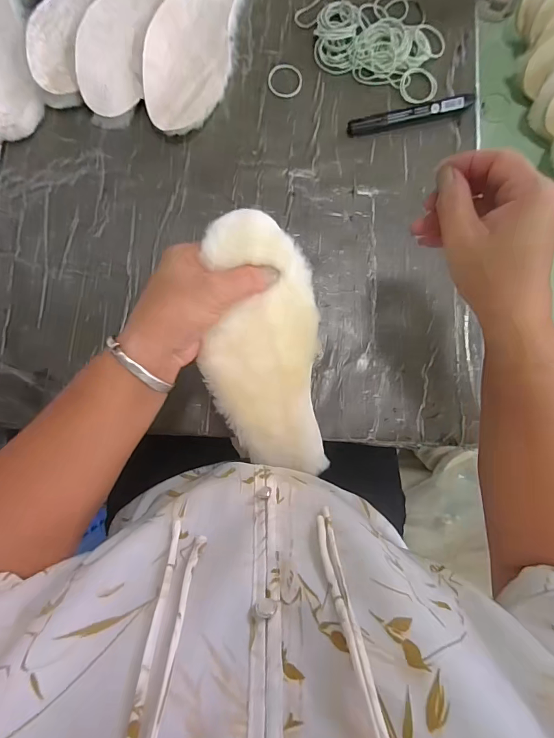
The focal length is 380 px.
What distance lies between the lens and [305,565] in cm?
24.1

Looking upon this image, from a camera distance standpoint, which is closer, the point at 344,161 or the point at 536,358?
the point at 536,358

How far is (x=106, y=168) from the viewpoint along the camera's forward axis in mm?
450

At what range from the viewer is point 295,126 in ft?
1.484

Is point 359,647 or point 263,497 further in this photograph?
point 263,497

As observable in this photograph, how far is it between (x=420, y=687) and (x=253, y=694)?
80 millimetres

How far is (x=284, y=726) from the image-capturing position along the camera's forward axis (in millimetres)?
176

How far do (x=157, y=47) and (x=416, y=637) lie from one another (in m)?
0.598

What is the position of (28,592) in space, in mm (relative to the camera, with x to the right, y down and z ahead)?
(-155, 140, 239)

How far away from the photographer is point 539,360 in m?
0.252

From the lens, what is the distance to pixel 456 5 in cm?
46.0

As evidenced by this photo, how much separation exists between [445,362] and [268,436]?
0.212 meters

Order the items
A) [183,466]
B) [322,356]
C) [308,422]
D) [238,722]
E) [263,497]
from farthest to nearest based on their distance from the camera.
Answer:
[183,466] → [322,356] → [308,422] → [263,497] → [238,722]

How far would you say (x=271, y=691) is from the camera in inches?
7.48

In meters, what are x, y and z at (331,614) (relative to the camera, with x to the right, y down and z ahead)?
(0.030, 0.137, 0.214)

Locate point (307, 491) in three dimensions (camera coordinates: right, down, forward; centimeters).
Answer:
(2.4, 9.6, 30.0)

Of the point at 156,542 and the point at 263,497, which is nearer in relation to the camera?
the point at 156,542

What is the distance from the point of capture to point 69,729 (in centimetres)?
16.2

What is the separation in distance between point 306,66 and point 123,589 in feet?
1.834

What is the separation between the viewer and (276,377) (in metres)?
0.322

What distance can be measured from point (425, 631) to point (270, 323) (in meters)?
0.218

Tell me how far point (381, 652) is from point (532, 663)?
0.083 metres

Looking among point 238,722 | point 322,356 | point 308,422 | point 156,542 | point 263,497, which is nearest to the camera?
point 238,722
